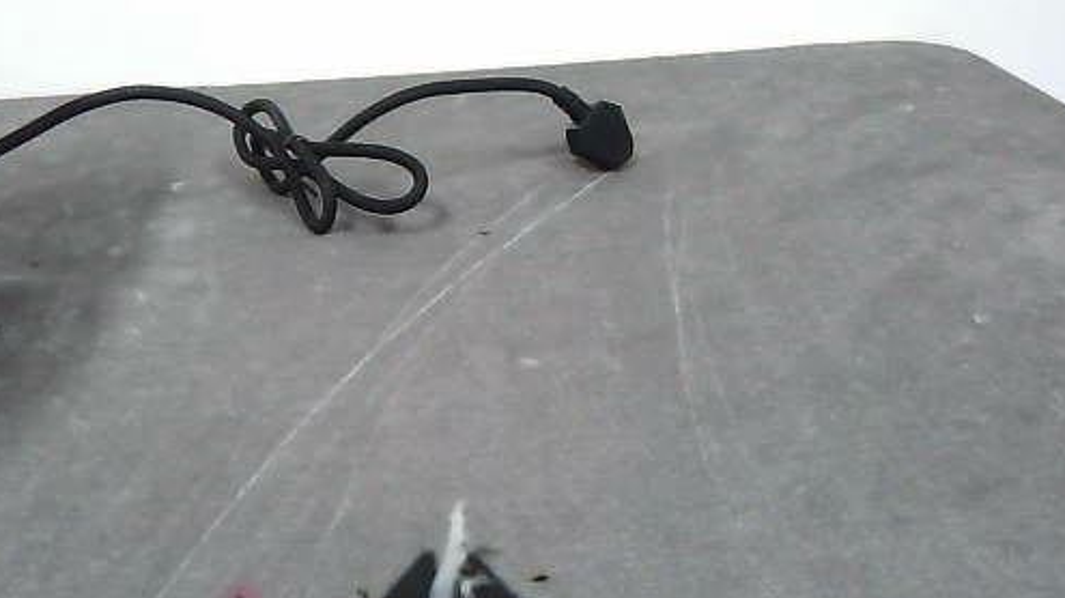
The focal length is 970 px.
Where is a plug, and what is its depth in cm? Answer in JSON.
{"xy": [599, 138], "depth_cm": 53.4}
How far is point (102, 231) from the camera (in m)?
0.506
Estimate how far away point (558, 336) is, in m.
0.398
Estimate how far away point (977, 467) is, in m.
0.317
